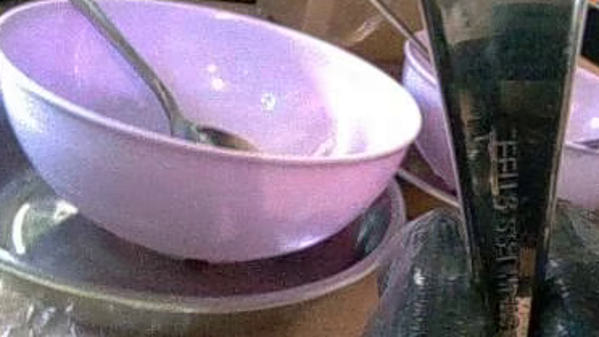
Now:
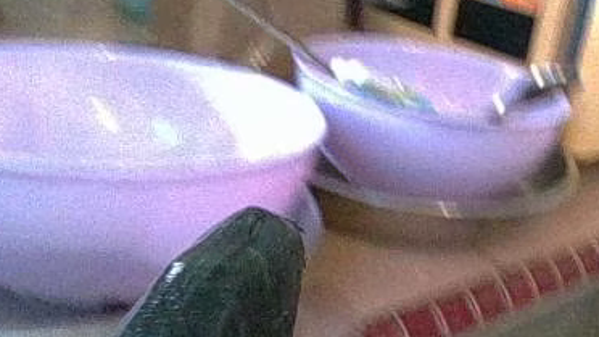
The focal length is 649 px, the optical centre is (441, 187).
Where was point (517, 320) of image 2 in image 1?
out of view
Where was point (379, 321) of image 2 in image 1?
hidden
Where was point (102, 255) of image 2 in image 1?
[202, 222]
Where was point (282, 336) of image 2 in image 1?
on the gripper
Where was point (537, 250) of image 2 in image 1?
out of view
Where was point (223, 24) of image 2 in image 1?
out of view
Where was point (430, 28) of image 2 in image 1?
hidden
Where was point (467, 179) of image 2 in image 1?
hidden
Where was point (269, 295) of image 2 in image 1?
on the gripper
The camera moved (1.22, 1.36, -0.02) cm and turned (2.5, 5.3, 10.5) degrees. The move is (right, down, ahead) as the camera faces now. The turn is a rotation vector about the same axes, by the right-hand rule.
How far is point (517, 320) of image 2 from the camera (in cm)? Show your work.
In image 1: out of view, so can't triangulate
Depth by eye ≈ 28.9 cm
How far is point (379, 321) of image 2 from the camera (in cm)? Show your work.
In image 1: hidden, so can't triangulate
Depth by eye ≈ 24.6 cm
